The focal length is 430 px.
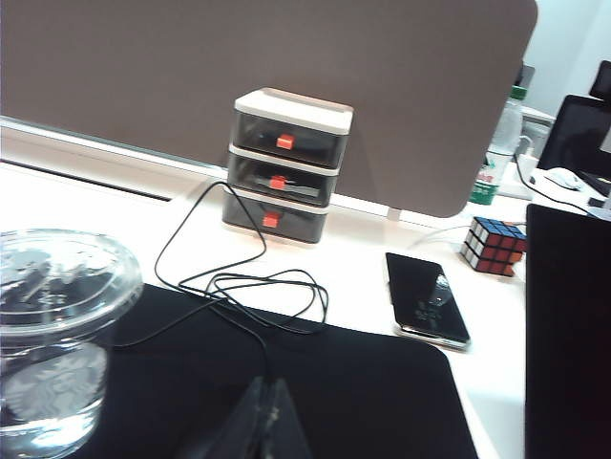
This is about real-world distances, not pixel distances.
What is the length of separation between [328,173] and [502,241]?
24.8 cm

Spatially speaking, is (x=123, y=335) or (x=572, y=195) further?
(x=572, y=195)

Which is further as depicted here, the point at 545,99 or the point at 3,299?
the point at 545,99

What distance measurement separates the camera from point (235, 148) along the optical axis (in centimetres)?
50.1

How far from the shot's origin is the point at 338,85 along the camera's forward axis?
0.609 m

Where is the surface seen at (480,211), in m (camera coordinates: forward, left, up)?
(0.789, -0.307, 0.029)

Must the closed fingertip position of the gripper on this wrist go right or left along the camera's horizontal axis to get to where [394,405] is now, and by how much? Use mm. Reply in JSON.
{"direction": "right", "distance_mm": 72}

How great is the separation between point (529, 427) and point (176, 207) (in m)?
0.456

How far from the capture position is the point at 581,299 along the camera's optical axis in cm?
30.6

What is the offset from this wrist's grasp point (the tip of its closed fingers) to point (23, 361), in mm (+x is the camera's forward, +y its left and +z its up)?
(101, 121, -23)

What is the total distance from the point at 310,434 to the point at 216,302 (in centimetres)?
15.1

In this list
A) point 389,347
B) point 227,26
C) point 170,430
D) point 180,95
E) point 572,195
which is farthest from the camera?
point 572,195

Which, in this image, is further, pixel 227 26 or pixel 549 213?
pixel 227 26

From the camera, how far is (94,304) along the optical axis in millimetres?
207

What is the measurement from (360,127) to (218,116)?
0.700 feet

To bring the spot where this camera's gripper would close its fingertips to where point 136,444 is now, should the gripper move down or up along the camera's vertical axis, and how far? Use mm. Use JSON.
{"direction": "down", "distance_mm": 89}

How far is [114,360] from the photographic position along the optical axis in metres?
0.309

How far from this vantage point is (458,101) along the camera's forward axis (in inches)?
23.58

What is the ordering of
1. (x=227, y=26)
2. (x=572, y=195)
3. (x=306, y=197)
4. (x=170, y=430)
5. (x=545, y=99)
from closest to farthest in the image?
(x=170, y=430), (x=306, y=197), (x=227, y=26), (x=572, y=195), (x=545, y=99)

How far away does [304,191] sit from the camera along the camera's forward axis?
20.11 inches

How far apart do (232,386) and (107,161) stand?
0.491 m

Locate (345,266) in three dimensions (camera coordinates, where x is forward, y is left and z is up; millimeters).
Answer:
(517, -41, -46)

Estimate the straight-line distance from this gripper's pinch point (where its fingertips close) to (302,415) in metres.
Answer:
0.224

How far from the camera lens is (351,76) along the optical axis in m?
0.602

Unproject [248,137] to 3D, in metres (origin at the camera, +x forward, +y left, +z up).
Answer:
(0.496, 0.071, 0.104)

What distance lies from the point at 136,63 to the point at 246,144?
26.9 centimetres

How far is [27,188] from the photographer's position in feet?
1.748
